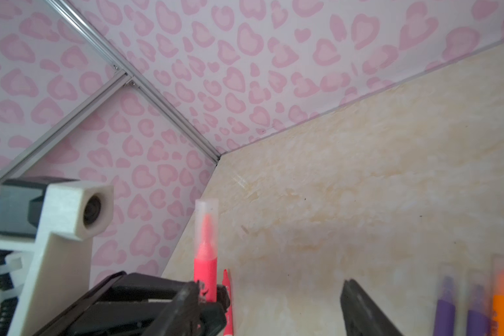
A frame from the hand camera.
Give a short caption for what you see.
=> Colourful pens with translucent caps on a pale surface beside a wall patterned with hearts.
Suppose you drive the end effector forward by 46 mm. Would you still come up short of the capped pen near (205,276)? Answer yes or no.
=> no
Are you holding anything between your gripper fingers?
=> The fingers look open with nothing clasped between them, though a bright pen is right beside the left one.
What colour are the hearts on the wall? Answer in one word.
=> Pink
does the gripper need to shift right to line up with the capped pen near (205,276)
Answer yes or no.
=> no
